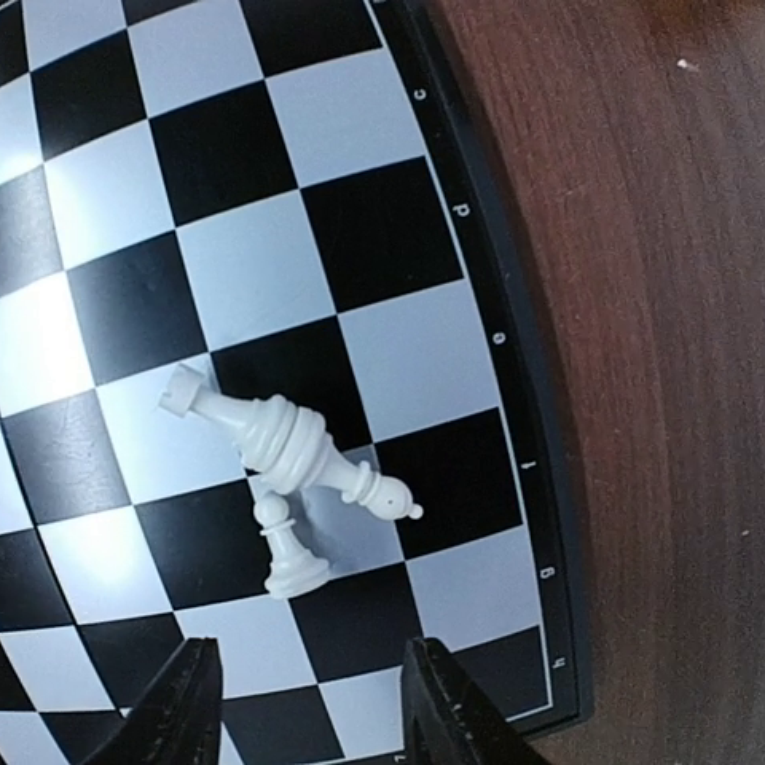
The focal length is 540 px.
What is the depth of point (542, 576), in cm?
12.7
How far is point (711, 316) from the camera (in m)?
0.134
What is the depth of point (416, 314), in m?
0.124
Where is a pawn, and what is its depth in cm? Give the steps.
Pixel: (300, 572)
Edge pixels: (253, 512), (308, 591)
Size in the image = √((308 − 253)² + (591 − 512)²) = 96 px
Physical size ≈ 2.3 cm
Depth = focal length × physical size ÷ size in the image = 540 × 2.3 ÷ 96 = 12.9 cm
